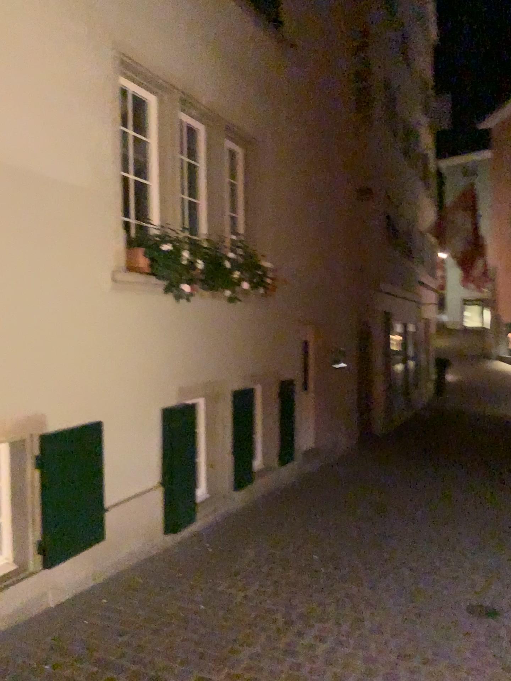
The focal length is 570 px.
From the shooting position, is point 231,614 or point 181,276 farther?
point 181,276

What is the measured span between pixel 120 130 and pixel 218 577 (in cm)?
329

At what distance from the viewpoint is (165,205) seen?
489 cm

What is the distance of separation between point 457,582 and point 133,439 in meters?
2.55

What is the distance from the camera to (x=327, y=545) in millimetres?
4648

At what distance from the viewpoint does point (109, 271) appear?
4.01m

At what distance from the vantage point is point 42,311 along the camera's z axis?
11.4ft

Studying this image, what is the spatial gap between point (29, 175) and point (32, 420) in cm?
146

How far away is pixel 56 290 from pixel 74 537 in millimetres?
1588

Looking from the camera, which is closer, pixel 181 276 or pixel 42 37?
pixel 42 37

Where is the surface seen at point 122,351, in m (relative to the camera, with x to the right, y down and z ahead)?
(-0.97, 0.13, 4.16)

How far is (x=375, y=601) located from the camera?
368 cm

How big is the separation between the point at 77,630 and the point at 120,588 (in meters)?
0.58

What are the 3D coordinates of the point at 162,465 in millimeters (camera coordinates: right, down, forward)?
(-731, 1053, 4512)

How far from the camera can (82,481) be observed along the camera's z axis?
12.1 ft

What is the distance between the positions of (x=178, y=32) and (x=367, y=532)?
4.67 meters

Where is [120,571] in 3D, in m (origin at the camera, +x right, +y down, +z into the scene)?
(-0.96, 1.71, 4.05)

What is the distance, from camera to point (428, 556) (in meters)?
4.45

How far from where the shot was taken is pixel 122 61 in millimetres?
4145

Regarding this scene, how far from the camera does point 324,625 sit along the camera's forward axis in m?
3.35
